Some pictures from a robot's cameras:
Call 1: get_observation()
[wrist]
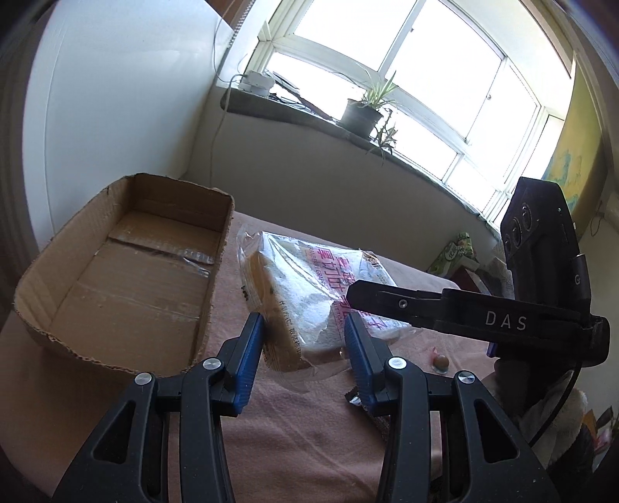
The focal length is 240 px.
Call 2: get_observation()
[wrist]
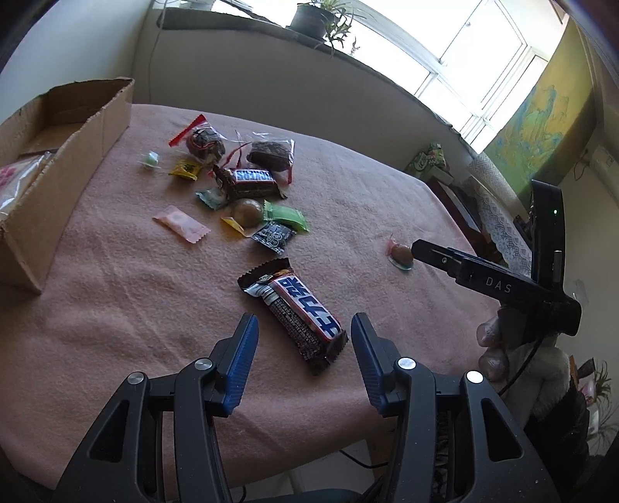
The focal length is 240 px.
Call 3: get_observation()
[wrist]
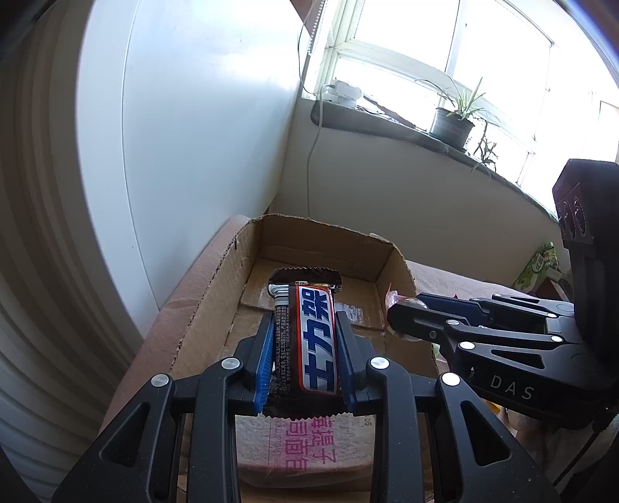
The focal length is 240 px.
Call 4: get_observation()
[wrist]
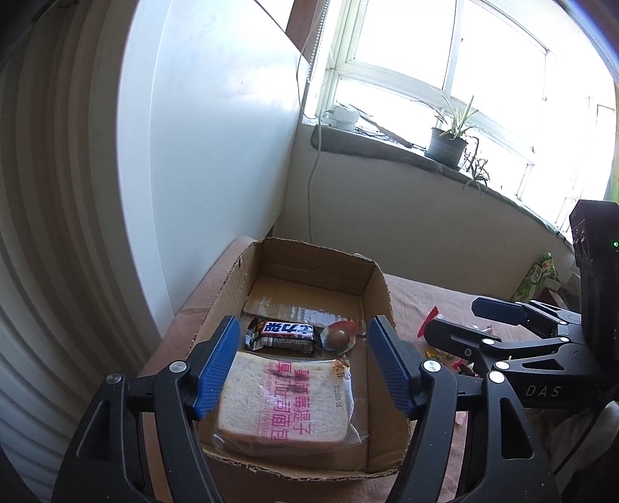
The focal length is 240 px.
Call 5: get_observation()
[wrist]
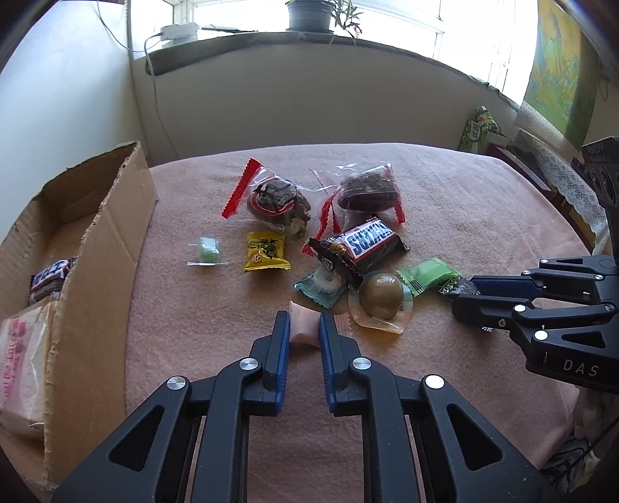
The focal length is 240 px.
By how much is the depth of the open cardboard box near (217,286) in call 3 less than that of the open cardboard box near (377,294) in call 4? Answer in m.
0.107 metres
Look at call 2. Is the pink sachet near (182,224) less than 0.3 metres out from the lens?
yes
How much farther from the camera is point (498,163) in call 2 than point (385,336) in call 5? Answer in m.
0.852 metres
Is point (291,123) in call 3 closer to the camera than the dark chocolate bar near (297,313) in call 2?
no
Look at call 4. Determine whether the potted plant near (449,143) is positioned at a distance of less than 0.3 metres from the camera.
no
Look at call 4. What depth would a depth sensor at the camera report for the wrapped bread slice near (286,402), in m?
about 0.160 metres
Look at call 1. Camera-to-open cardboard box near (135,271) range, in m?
about 0.218 metres
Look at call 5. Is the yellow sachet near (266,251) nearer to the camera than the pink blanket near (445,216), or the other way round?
the yellow sachet
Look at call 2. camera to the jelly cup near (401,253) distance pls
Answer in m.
about 0.254 metres
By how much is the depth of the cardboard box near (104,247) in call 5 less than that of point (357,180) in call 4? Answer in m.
0.622 metres
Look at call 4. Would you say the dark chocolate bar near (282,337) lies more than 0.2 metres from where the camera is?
yes
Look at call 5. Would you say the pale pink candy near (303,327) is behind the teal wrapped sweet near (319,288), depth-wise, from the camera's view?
no
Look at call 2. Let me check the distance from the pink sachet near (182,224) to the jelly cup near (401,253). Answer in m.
about 0.222 metres
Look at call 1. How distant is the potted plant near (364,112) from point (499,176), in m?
about 1.868 metres
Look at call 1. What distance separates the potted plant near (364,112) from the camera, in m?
about 0.688 metres
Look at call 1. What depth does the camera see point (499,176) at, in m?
about 1.579 metres
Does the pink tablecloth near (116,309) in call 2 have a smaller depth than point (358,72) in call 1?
yes
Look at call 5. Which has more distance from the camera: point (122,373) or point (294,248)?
point (294,248)
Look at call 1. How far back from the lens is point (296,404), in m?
about 0.189 metres
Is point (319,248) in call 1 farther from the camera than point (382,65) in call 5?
no
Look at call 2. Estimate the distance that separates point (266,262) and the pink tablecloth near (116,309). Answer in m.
about 0.110 metres
